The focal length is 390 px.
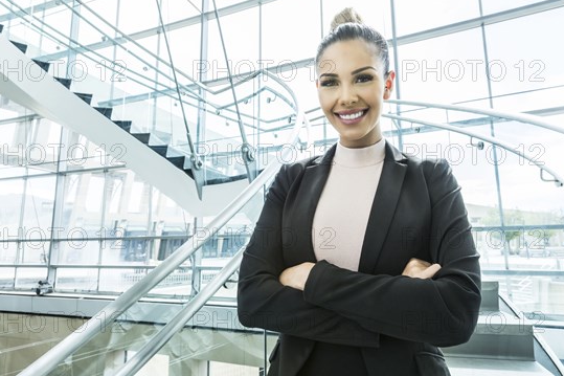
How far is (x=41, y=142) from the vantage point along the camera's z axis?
963 centimetres

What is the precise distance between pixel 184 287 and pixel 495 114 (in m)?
2.29

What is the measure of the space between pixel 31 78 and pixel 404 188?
4.09 metres

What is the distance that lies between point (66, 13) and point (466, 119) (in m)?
4.20

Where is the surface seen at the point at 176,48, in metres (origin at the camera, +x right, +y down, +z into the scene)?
(-2.20, -2.90, 8.13)

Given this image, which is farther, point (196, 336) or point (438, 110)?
point (438, 110)

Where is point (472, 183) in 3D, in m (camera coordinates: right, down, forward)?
(2.09, -0.05, 4.20)

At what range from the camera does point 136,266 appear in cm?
793

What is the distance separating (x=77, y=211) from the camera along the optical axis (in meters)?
9.00

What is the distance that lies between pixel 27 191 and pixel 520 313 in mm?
10355

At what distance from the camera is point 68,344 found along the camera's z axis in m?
1.06

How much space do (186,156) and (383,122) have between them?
198 cm

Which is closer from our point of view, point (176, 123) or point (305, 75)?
point (176, 123)

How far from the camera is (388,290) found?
2.52 feet

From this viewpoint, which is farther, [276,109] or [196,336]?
[276,109]

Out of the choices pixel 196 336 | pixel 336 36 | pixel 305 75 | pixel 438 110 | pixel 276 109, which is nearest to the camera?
pixel 336 36

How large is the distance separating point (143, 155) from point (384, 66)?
3605mm

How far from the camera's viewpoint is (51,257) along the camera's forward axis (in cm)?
857

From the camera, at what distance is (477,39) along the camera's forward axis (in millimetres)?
6034

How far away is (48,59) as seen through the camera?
158 inches

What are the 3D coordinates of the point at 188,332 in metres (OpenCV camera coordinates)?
(-0.53, 0.83, 2.25)

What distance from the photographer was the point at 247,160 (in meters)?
3.72

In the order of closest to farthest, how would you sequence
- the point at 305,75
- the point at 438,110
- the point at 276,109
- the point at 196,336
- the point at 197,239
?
the point at 197,239 < the point at 196,336 < the point at 438,110 < the point at 276,109 < the point at 305,75
